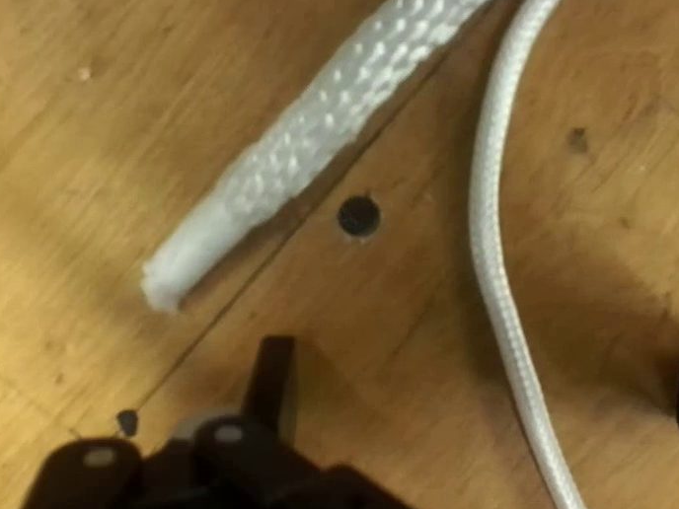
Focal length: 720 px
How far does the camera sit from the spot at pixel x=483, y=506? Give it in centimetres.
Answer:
roughly 16.8 cm
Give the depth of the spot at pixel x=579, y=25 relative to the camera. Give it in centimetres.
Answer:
roughly 15.0 cm
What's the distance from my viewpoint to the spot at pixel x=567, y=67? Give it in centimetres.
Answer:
roughly 15.1 cm
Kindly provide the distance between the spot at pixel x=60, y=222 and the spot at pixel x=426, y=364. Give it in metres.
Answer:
roughly 0.086 m
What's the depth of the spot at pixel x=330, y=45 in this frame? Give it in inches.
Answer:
roughly 5.9 in
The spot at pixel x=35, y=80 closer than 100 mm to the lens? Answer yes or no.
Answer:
no
